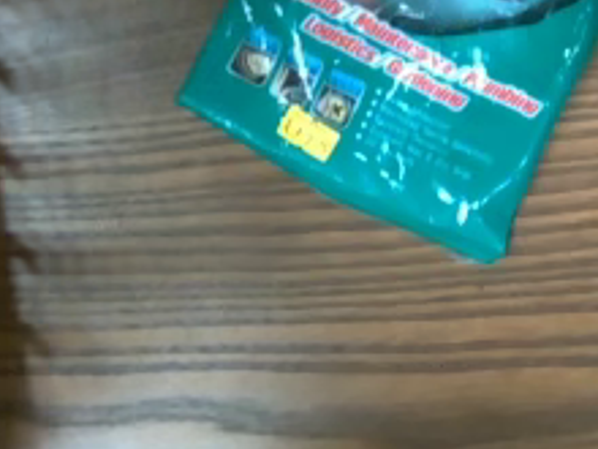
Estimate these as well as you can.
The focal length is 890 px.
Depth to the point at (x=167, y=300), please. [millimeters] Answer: 369 mm
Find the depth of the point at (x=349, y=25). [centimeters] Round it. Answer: 34 cm
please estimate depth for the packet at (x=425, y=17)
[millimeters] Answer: 333 mm
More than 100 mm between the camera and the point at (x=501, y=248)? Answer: yep
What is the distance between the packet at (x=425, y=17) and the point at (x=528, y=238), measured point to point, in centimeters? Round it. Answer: 10 cm
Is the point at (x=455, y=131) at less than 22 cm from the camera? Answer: nope
